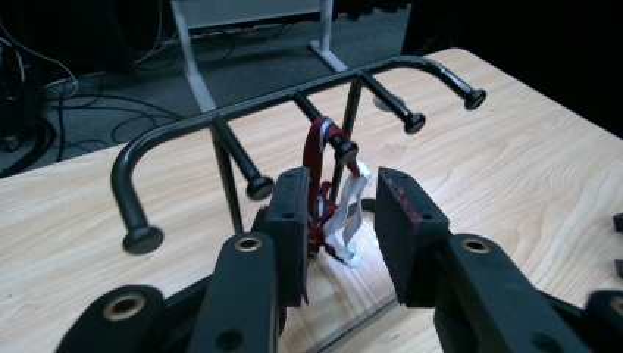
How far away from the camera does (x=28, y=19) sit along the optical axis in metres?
1.375

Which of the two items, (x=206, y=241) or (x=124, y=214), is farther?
(x=206, y=241)

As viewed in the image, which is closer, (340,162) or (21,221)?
(340,162)

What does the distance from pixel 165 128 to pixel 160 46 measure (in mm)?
1901

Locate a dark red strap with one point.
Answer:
(319, 156)

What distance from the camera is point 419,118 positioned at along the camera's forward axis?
0.161 meters

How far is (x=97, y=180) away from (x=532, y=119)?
0.599m

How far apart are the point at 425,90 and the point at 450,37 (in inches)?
41.22

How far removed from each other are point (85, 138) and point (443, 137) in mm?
1426

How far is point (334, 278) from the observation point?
0.292 meters

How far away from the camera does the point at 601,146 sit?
1.464ft

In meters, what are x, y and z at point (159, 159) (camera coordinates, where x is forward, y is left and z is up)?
(0.390, 0.187, 0.021)

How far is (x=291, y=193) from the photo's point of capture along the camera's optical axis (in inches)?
3.45

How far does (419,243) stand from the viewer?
75mm

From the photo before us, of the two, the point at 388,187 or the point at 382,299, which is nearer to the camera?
the point at 388,187

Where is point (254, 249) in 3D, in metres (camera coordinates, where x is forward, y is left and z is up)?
(0.068, 0.012, -0.015)

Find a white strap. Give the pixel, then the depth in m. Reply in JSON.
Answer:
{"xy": [350, 214], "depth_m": 0.223}

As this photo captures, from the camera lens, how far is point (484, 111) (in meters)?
0.488

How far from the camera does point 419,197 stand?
8.5 cm
